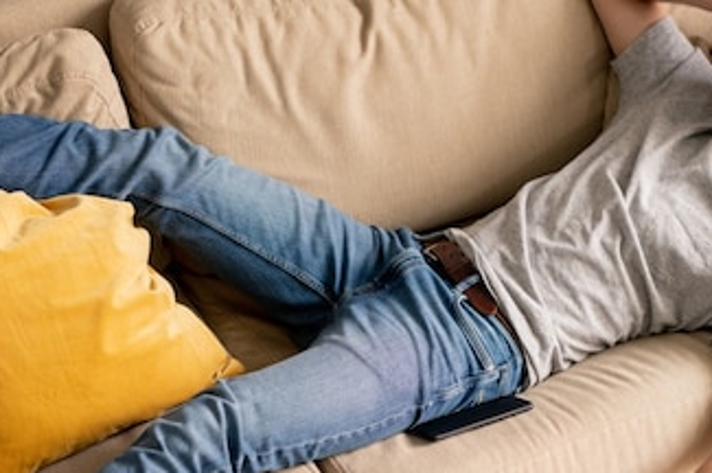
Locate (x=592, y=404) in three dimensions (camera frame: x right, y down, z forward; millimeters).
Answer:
(320, 227, 2130)

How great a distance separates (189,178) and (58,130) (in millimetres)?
194

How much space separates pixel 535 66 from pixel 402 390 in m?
0.63

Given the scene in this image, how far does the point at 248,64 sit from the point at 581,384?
0.69 metres

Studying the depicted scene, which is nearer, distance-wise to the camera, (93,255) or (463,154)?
(93,255)

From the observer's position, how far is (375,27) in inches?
95.6

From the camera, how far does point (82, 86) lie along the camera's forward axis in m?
2.29

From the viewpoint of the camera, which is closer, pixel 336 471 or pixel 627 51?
pixel 336 471

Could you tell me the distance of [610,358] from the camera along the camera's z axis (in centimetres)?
224

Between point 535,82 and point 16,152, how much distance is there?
2.68 feet

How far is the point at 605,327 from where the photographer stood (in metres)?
2.25

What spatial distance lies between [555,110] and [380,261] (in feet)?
1.34

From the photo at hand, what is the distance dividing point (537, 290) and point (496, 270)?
71 mm

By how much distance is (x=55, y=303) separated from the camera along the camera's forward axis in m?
2.06

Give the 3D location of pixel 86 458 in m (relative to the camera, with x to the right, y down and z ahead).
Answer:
(-0.36, 0.30, 2.12)

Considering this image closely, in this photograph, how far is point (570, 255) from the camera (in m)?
2.27

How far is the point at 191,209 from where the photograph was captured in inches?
88.4

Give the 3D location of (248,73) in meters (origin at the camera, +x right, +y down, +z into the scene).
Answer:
(-0.16, -0.24, 2.37)

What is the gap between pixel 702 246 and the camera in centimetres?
223

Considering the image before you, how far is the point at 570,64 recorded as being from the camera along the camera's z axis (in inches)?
98.9
